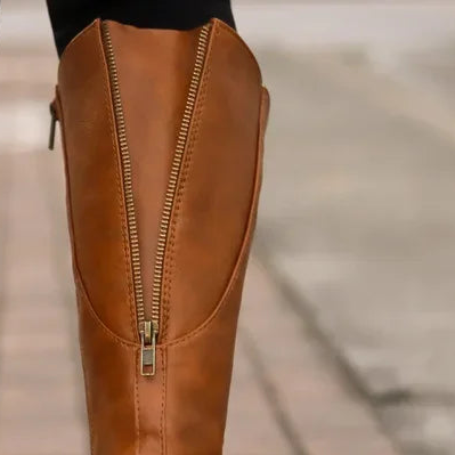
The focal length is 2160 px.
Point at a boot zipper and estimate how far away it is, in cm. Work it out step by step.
Location: (184, 131)
Endpoints: (146, 374), (201, 29)
Span in the image = √((201 − 146)² + (374 − 29)²) = 349 px
Actual span ≈ 17.9 cm
Depth = focal length × actual span / span in the image = 2160 × 17.9 / 349 = 110.8 cm
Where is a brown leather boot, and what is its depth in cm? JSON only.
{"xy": [161, 404], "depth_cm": 111.3}
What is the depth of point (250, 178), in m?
1.135
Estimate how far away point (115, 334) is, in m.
1.120
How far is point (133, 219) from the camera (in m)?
1.109
